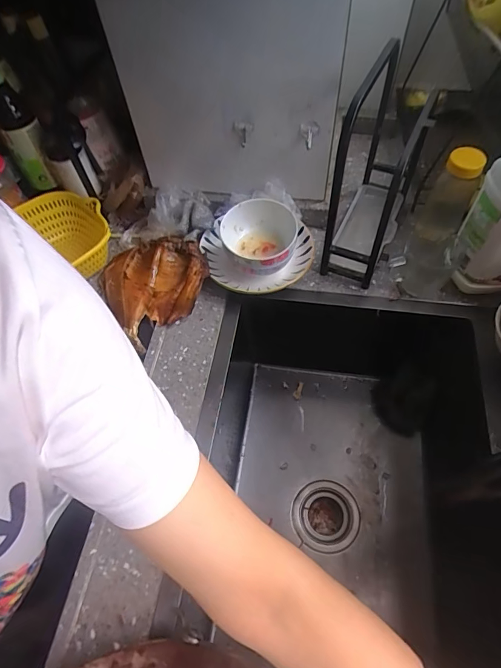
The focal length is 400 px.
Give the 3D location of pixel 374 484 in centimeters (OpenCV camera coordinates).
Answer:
(21.5, 26.1, 68.1)

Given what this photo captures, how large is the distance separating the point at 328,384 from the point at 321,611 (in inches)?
20.91

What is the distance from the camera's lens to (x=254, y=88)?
572mm

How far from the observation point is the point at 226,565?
23.0cm

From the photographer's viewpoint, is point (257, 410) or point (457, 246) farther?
point (257, 410)

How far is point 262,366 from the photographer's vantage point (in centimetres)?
78.9

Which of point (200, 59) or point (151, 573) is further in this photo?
point (200, 59)

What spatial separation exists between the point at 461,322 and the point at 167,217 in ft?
1.614

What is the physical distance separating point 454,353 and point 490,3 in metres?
0.503

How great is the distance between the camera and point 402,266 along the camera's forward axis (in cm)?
60.0

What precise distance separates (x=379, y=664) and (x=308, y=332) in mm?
490

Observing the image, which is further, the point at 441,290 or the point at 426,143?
the point at 426,143

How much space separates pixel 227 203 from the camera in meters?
0.677

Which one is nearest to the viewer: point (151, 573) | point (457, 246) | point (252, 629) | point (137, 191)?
point (252, 629)

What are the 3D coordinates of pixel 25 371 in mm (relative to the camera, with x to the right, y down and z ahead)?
(-91, 15, 163)

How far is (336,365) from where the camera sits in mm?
759

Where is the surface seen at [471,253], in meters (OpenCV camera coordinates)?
(0.304, -0.110, 0.540)

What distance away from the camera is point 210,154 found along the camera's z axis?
668 mm

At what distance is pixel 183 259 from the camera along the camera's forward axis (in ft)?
2.052

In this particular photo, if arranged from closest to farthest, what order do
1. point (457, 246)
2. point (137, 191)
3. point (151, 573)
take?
point (151, 573) < point (457, 246) < point (137, 191)

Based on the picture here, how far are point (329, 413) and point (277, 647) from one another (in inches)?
20.20

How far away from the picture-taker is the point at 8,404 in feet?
0.535

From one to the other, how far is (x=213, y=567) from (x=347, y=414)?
556 millimetres
